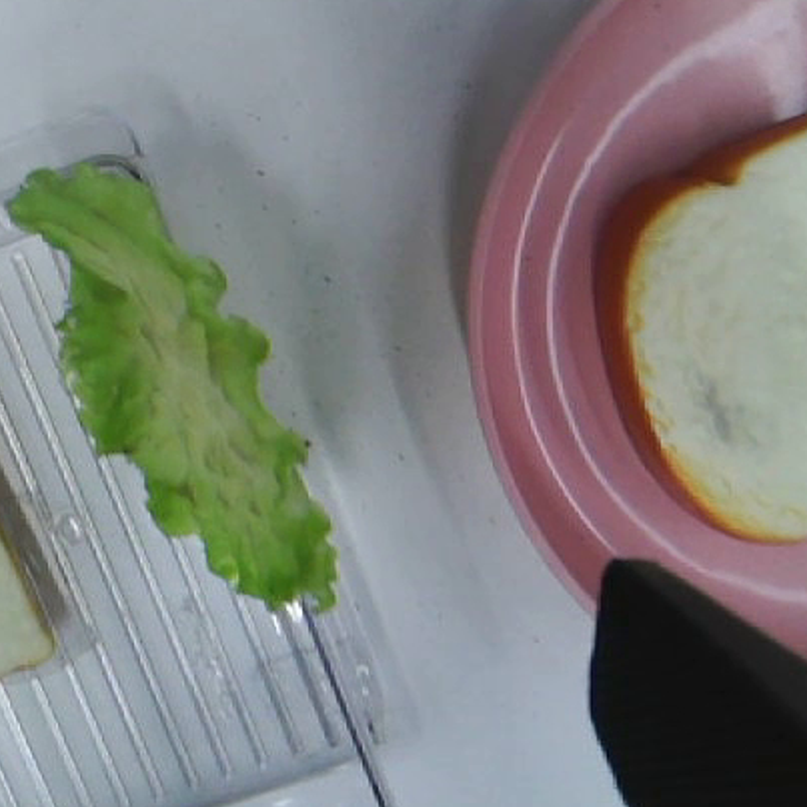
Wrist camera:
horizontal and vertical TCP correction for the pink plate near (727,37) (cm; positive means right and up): 11, 6
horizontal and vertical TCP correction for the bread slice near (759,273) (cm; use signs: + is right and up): 12, 1
